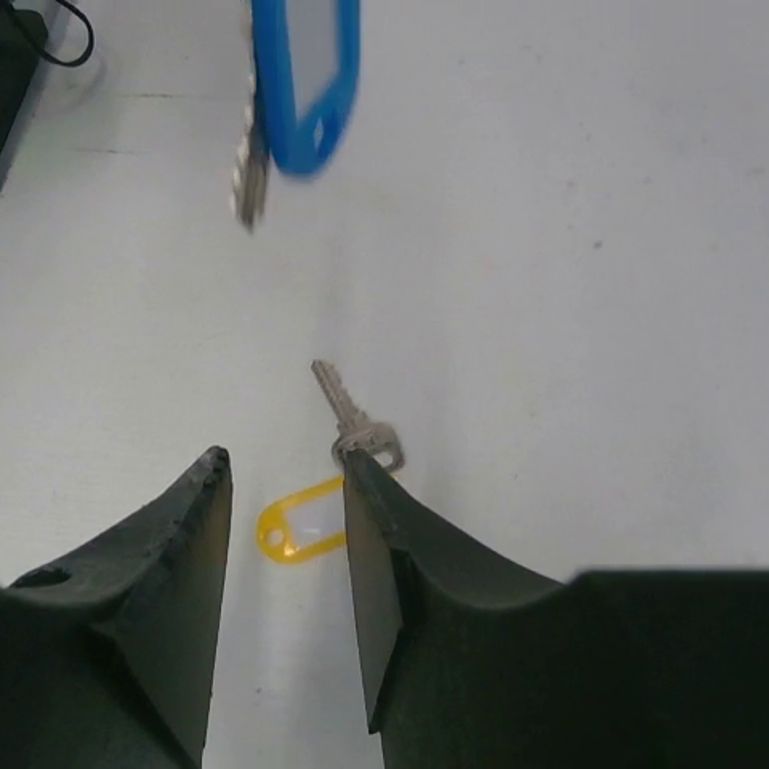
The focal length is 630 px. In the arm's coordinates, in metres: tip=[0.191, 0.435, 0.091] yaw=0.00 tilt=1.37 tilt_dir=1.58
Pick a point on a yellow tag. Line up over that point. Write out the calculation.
Yellow tag: pixel (276, 540)
Spot straight below the gripper: (296, 540)
Offset right in the picture ≈ -0.007 m
Offset up in the picture ≈ 0.000 m
Picture right, in the arm's axes = (cos(yaw), sin(yaw)) = (cos(0.00), sin(0.00)) = (1.000, 0.000)
Picture up, in the arm's axes = (-sin(yaw), cos(yaw)) = (0.000, 1.000)
Move = offset right · picture right + offset up · picture up = -0.007 · (1.000, 0.000) + 0.000 · (0.000, 1.000) = (-0.007, 0.000) m
Goal = tip + move = (0.191, 0.435) + (-0.007, 0.000) = (0.184, 0.435) m
Distance to move = √((-0.007)² + 0.000²) = 0.007 m
Lined up before the move (within 0.02 m)? 0.007 < 0.02, so yes
